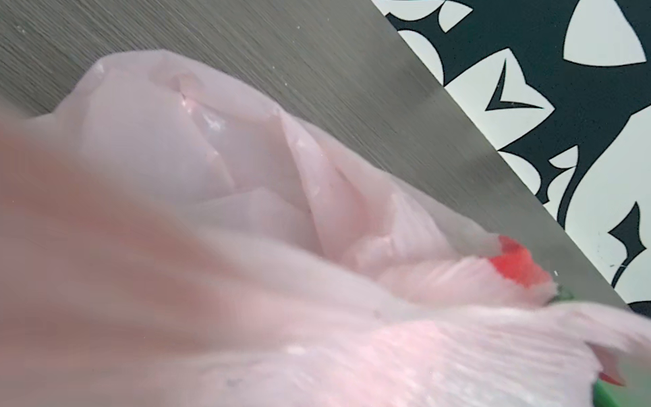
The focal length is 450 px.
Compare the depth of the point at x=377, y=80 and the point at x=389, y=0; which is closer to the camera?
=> The point at x=377, y=80.
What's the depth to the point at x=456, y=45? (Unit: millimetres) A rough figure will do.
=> Roughly 613 mm.
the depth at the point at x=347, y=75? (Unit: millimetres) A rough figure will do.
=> Roughly 441 mm.
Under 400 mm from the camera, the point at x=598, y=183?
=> No.
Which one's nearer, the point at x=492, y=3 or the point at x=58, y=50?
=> The point at x=58, y=50.
